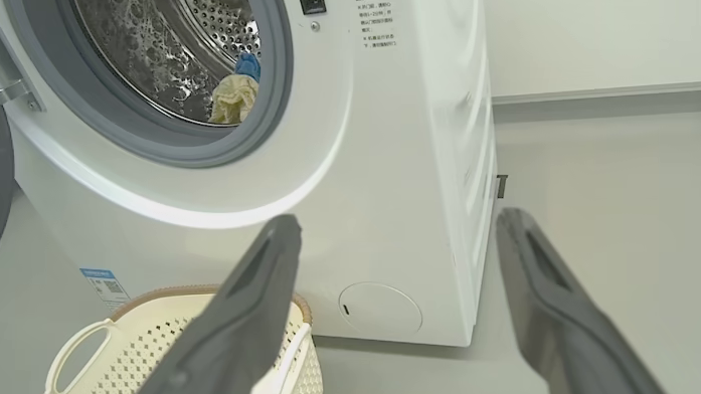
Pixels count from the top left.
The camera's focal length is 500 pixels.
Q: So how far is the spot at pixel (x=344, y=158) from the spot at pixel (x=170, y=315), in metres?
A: Close to 0.357 metres.
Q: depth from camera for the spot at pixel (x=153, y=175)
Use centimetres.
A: About 62.3 centimetres.
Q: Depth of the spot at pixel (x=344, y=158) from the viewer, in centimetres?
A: 49.0 centimetres or so.
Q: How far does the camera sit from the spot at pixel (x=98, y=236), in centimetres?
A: Maybe 70.7 centimetres.
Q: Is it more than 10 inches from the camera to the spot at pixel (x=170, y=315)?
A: Yes
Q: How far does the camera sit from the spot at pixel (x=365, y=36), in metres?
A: Depth: 0.407 metres.
